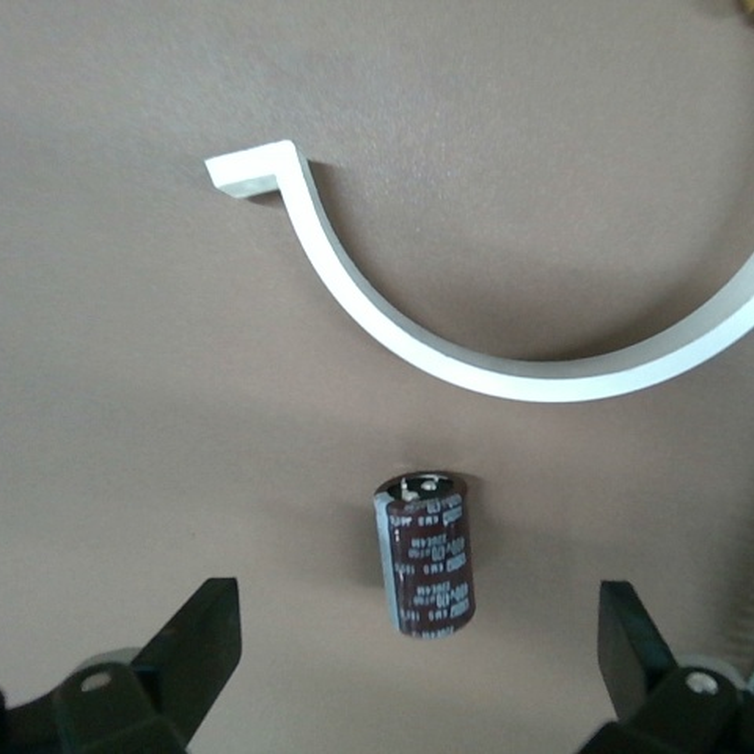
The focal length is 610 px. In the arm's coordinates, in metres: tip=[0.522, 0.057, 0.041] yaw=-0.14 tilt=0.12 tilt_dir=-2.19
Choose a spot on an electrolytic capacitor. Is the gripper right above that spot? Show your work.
Electrolytic capacitor: pixel (426, 555)
Where the gripper would land: (428, 568)
Offset right in the image ≈ -0.001 m
Offset up in the image ≈ 0.004 m
Image right, in the arm's axes = (cos(yaw), sin(yaw)) = (cos(-0.14), sin(-0.14)) = (0.990, -0.140)
Image up, in the arm's axes = (-sin(yaw), cos(yaw)) = (0.140, 0.990)
Move = offset right × image right + offset up × image up = -0.001 × (0.990, -0.140) + 0.004 × (0.140, 0.990) = (0.000, 0.004) m
Target = tip + move = (0.522, 0.057) + (0.000, 0.004) = (0.522, 0.061) m
Distance to move = √(0.000² + 0.004²) = 0.004 m
Lined up (within 0.02 m)? 0.004 < 0.02, so yes
